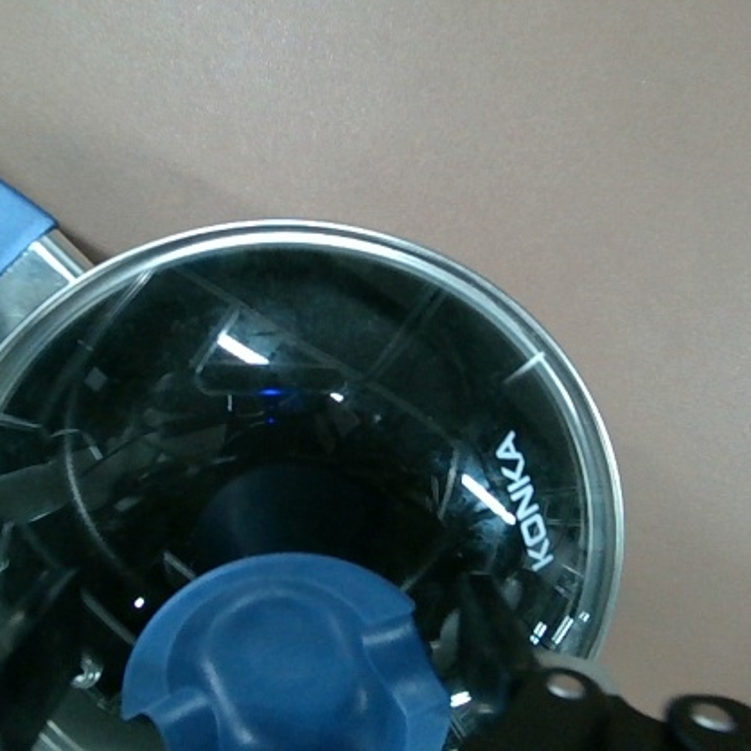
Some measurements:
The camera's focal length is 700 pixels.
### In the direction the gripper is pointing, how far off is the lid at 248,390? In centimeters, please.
Roughly 1.5 centimeters.

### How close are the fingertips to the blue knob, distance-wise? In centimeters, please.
Roughly 3.8 centimeters.

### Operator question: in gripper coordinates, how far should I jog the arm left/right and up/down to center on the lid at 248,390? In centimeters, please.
Left by 0.7 centimeters / up by 4.5 centimeters.

